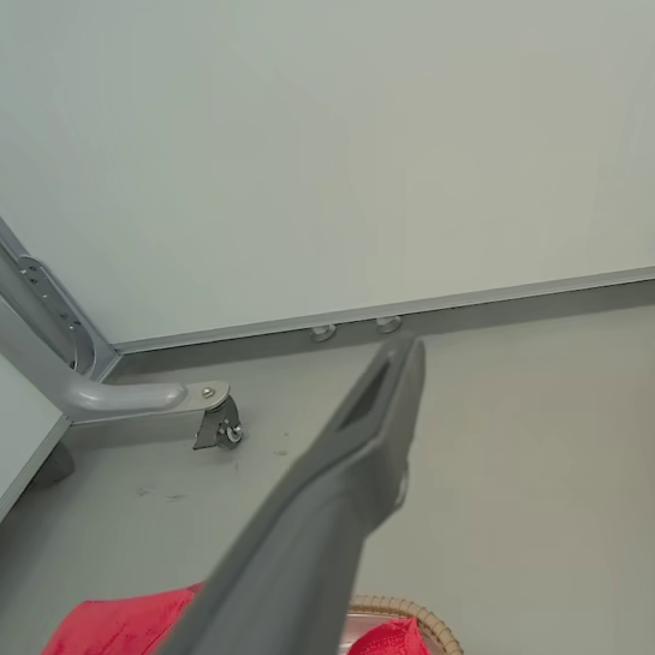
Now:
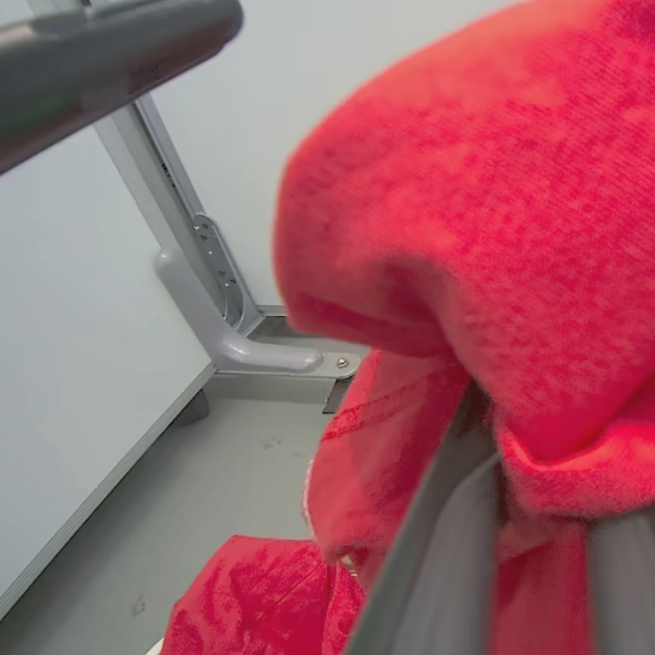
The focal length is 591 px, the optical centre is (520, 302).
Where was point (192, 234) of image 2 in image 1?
[20, 279]
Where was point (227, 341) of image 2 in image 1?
[77, 390]
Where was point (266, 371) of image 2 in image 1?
[126, 415]
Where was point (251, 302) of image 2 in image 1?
[103, 342]
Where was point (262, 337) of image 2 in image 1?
[123, 377]
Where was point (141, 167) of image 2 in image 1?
out of view
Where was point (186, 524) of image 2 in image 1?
[60, 593]
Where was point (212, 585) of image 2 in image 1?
out of view
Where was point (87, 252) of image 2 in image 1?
out of view
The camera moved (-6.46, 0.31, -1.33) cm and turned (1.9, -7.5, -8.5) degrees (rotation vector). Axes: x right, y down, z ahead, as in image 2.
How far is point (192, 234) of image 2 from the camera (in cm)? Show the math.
In image 1: (20, 279)
Lens distortion: too large to triangulate
Depth ≈ 83.1 cm
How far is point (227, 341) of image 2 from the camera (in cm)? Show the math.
In image 1: (77, 390)
Lens distortion: too large to triangulate
Depth ≈ 78.7 cm
